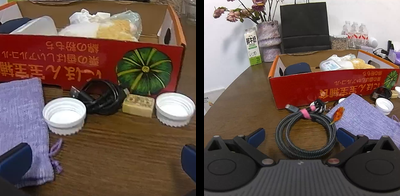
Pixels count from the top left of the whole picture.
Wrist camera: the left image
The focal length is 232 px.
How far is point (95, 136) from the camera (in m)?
0.214
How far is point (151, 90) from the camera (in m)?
0.255
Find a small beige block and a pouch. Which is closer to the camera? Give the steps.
Small beige block: at (139, 105), depth ≈ 23.8 cm
Pouch: at (2, 124), depth ≈ 21.2 cm
Compare the depths: 21.2 < 23.8
Answer: pouch
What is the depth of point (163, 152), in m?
0.198
